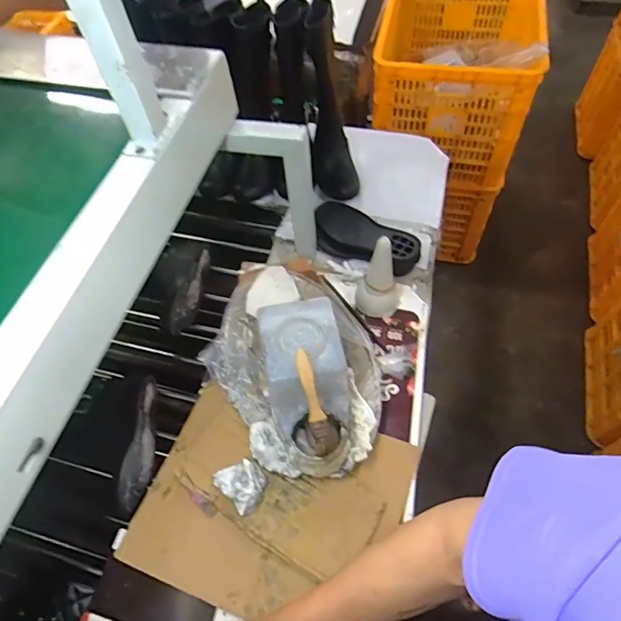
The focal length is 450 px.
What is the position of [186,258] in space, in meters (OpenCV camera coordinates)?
(-0.223, -0.094, 0.816)

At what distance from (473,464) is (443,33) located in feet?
5.10

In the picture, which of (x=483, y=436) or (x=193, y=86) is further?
(x=483, y=436)

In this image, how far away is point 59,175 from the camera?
499 millimetres

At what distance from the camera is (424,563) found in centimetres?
37.5

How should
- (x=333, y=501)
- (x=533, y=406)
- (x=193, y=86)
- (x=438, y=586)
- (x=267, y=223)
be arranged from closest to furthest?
(x=438, y=586)
(x=193, y=86)
(x=333, y=501)
(x=267, y=223)
(x=533, y=406)

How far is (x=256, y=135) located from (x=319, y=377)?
338 millimetres

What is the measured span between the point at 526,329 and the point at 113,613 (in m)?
1.48

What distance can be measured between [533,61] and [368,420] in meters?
1.00

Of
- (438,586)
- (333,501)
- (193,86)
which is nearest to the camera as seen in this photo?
(438,586)

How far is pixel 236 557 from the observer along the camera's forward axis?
1.817 ft

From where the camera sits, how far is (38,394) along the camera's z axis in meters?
0.37

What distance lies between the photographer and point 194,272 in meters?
0.80

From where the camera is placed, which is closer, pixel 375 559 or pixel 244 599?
pixel 375 559

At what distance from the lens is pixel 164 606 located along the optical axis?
21.88 inches

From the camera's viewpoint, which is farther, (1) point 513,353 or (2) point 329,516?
(1) point 513,353

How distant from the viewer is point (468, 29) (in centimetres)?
165.4

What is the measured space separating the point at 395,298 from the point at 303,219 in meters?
0.20

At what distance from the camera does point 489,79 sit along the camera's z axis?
117.0 centimetres

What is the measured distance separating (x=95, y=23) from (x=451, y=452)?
1448mm

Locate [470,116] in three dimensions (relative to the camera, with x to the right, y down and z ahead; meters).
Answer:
(0.451, -0.547, 1.273)

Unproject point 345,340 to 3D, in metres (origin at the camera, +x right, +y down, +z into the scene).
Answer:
(0.054, 0.047, 0.701)

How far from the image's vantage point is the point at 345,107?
5.154ft
